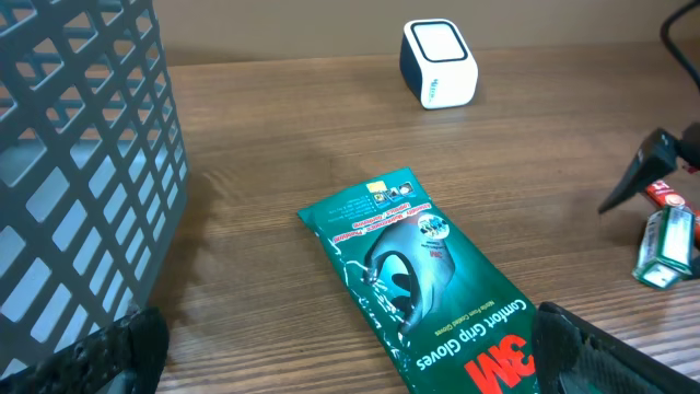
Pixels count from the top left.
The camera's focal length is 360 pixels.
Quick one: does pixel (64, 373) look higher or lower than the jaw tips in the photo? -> Lower
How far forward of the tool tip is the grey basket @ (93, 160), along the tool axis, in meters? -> 0.112 meters
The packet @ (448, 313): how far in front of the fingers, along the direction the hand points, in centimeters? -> 14.7 centimeters
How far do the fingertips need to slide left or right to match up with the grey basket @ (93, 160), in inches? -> 5.6 inches left
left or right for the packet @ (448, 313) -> Right
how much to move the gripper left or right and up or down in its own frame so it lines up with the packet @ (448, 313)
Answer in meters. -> 0.080 meters right and 0.139 meters down
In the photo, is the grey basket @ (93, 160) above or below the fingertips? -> Above
